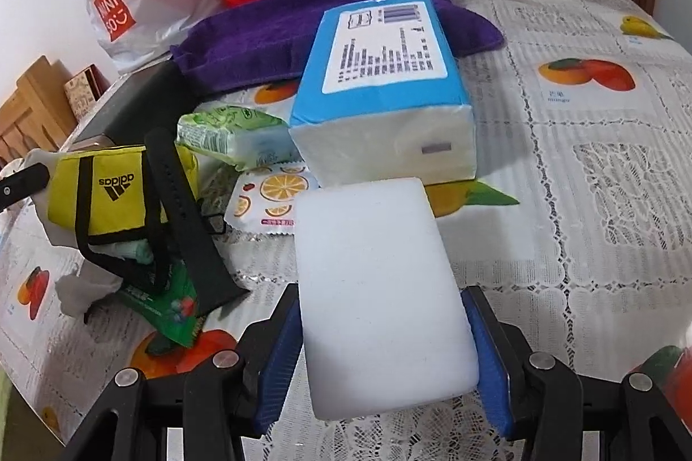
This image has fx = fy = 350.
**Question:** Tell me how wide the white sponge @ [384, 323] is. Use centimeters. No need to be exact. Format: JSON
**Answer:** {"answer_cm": 5}

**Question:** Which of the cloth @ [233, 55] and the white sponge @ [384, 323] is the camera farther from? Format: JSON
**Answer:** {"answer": "cloth"}

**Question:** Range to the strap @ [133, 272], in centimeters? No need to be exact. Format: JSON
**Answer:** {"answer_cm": 16}

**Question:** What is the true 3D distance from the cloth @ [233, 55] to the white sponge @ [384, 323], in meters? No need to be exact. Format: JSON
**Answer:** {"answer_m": 0.29}

